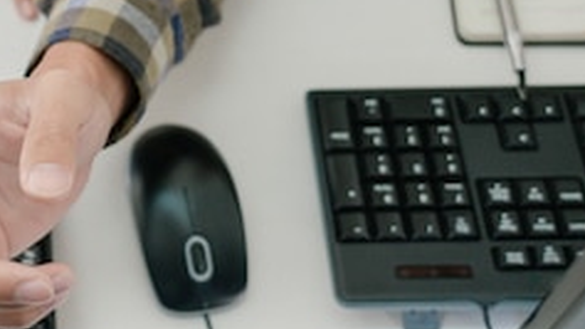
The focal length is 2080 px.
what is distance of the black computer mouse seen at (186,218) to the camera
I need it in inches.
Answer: 44.3 in
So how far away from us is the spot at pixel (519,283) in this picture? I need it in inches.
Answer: 43.3 in
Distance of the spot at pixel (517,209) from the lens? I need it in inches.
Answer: 44.2 in
